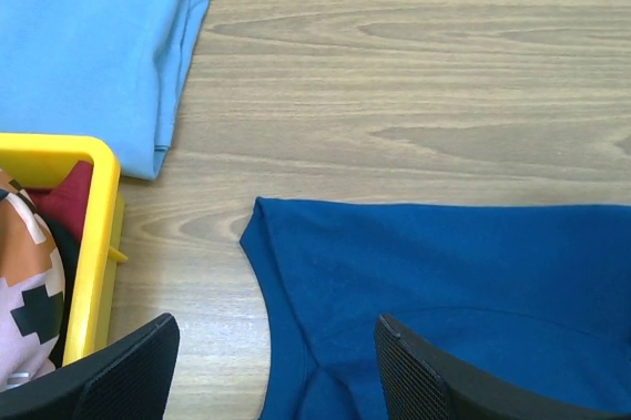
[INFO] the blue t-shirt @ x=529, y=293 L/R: right
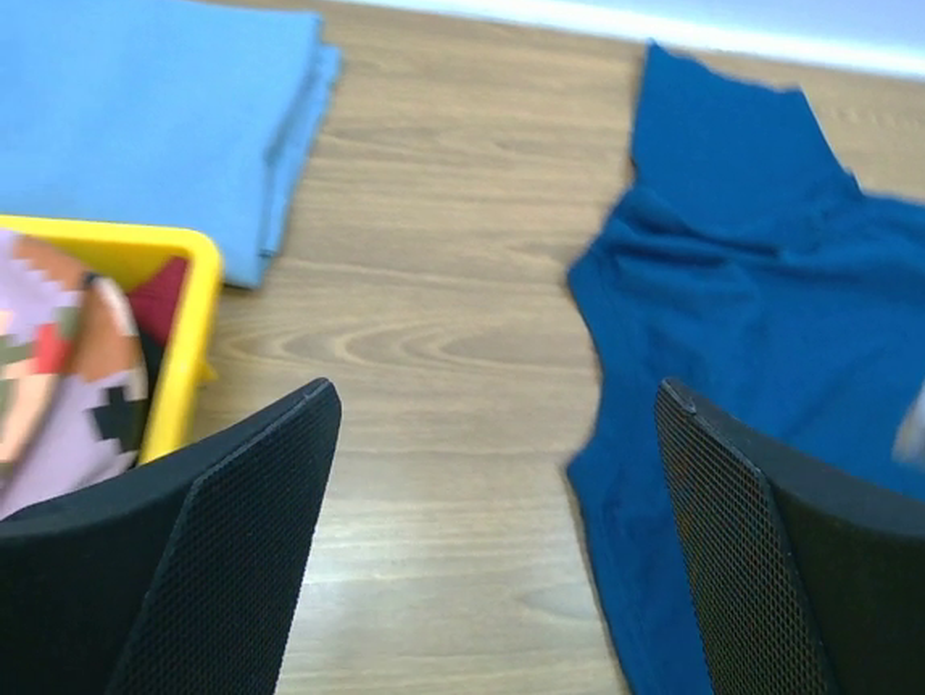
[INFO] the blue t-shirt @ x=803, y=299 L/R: right
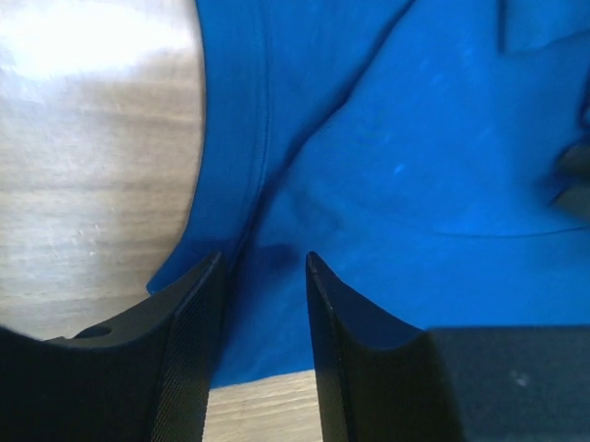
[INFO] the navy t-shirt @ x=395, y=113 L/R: right
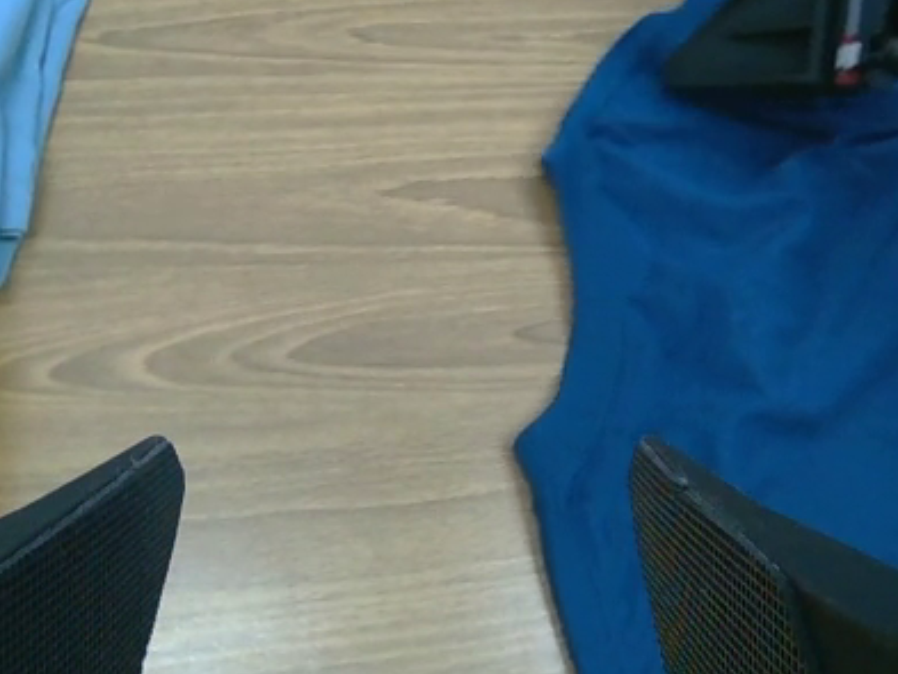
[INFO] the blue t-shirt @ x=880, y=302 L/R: right
